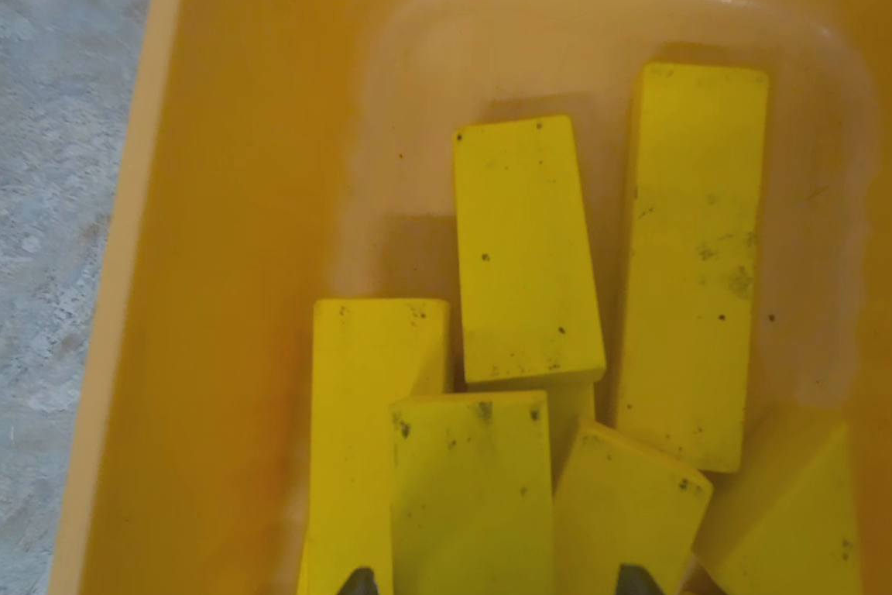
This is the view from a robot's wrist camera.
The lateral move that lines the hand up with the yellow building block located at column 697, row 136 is 47 millimeters right.
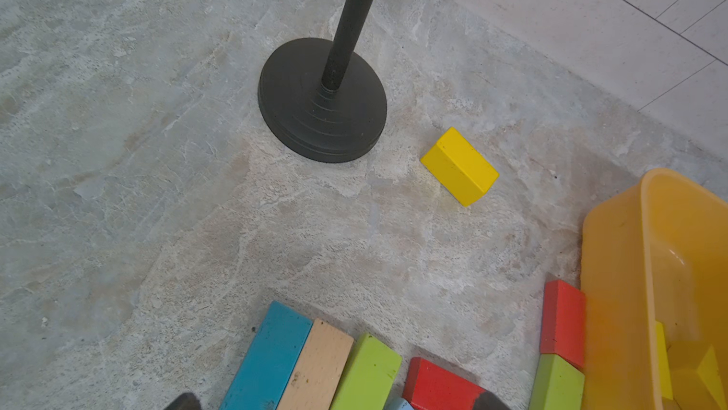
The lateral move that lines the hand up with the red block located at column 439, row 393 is 65 millimeters right.
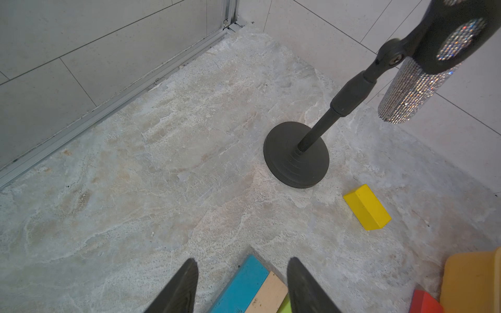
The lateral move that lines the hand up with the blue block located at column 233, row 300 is 10 millimeters left.
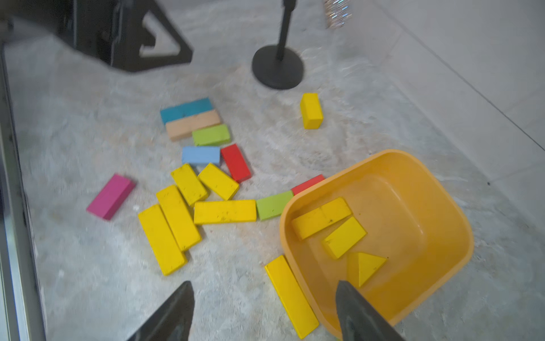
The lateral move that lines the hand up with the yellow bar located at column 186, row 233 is 112 millimeters left.
